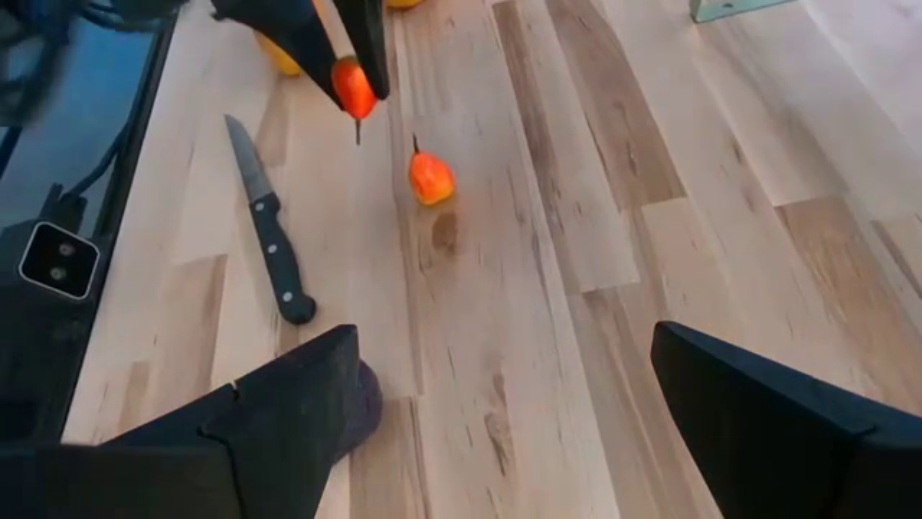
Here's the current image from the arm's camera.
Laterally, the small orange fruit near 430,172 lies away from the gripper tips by 3.7 cm left.
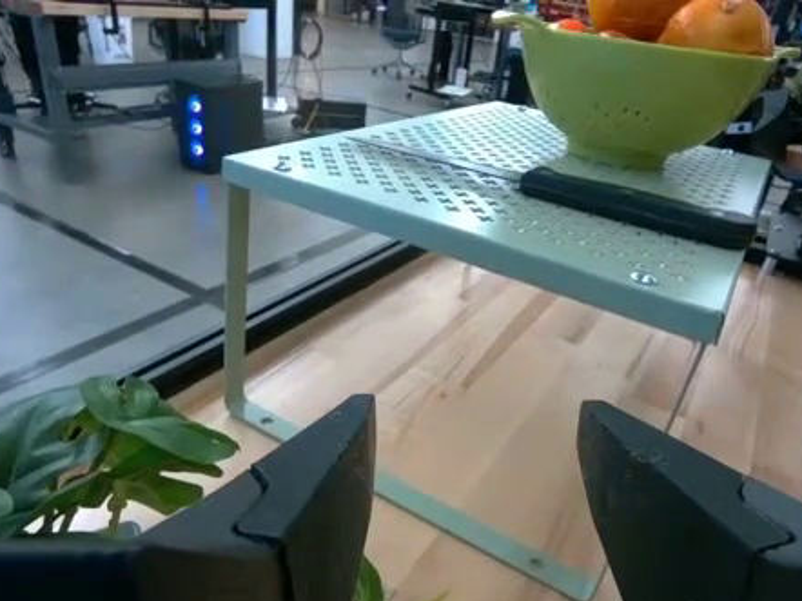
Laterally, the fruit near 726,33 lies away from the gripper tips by 14.4 cm right.
